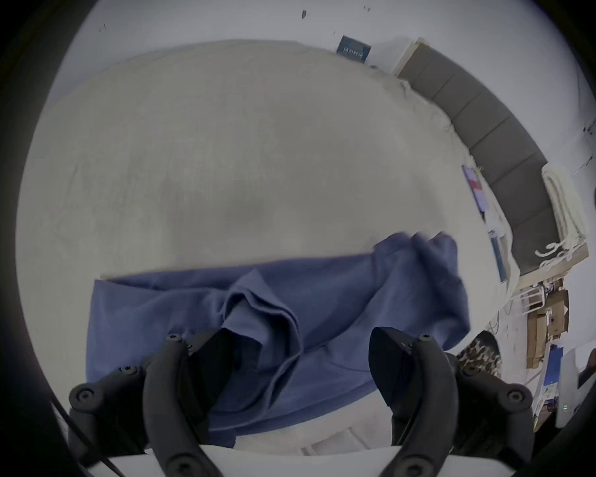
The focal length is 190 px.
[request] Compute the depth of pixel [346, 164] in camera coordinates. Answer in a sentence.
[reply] The image puts pixel [346, 164] at a depth of 24.9 centimeters.
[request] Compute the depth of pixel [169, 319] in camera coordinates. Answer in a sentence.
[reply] The image puts pixel [169, 319] at a depth of 11.7 centimeters.
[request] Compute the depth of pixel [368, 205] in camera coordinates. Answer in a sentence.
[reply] The image puts pixel [368, 205] at a depth of 23.5 centimeters.
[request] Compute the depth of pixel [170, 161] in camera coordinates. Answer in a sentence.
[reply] The image puts pixel [170, 161] at a depth of 17.8 centimeters.
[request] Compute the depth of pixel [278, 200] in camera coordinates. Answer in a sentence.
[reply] The image puts pixel [278, 200] at a depth of 19.8 centimeters.
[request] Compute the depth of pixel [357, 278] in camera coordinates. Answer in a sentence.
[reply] The image puts pixel [357, 278] at a depth of 17.5 centimeters.
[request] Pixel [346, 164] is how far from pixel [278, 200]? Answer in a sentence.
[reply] The direct distance between pixel [278, 200] and pixel [346, 164] works out to 12.2 centimeters.
